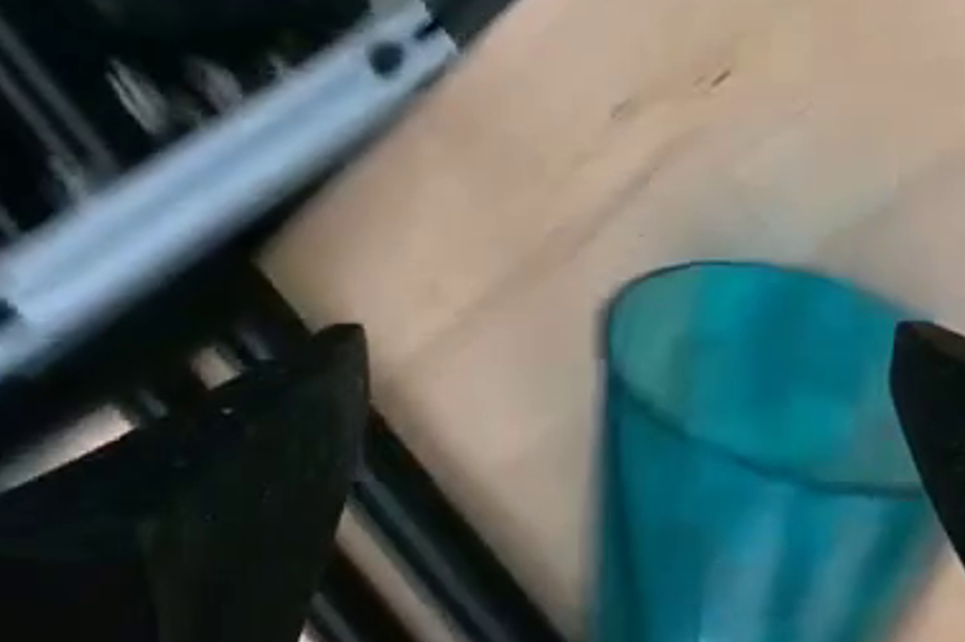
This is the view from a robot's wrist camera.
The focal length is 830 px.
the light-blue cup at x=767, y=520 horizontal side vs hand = right
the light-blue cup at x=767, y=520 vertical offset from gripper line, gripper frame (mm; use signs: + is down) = 76
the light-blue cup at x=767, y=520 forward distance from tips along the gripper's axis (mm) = 55
